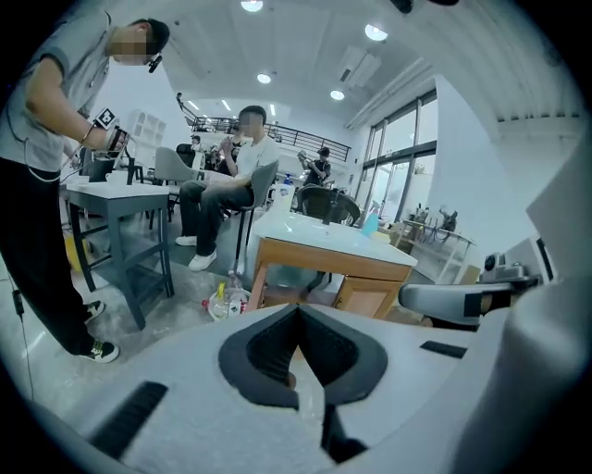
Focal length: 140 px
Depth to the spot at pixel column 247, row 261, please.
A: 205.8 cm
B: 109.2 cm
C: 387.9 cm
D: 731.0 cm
B: 109.2 cm
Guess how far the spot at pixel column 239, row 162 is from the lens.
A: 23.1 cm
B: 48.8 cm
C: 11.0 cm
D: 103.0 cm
D: 103.0 cm
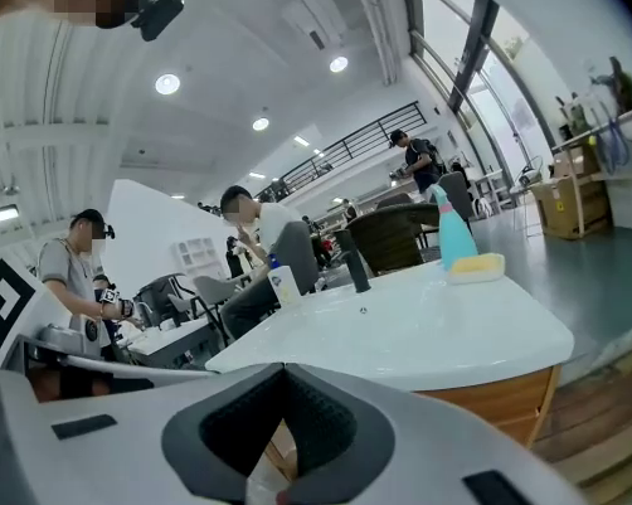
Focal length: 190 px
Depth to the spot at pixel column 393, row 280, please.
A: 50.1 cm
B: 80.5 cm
A: 50.1 cm
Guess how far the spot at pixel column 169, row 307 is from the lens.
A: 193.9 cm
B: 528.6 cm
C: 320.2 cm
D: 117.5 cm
A: 193.9 cm
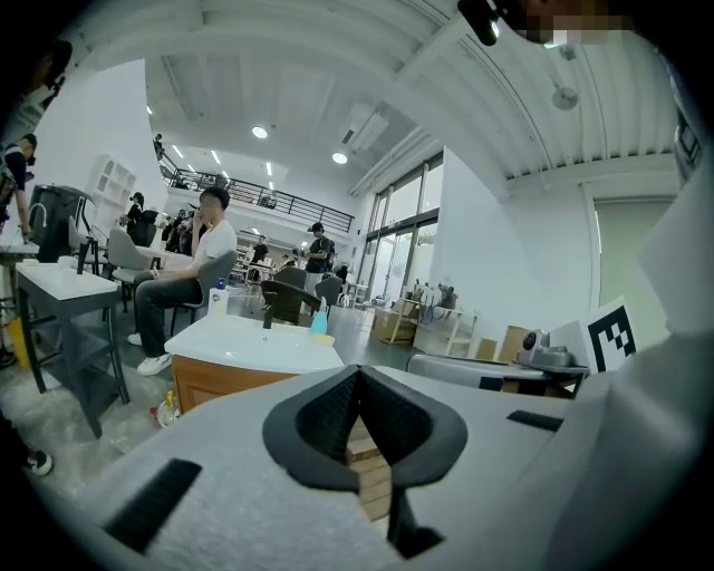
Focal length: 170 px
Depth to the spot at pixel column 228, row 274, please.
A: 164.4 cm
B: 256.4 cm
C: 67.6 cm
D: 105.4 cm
D: 105.4 cm
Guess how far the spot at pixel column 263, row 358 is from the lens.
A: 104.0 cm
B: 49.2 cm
B: 49.2 cm
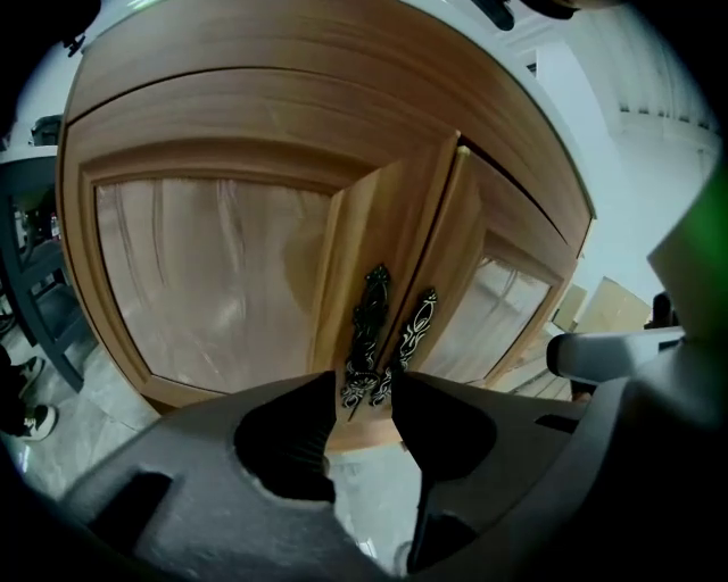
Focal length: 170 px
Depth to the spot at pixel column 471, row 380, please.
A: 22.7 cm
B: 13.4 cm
A: 22.7 cm
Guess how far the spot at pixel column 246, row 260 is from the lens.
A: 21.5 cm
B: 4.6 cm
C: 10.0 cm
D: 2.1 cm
C: 10.0 cm
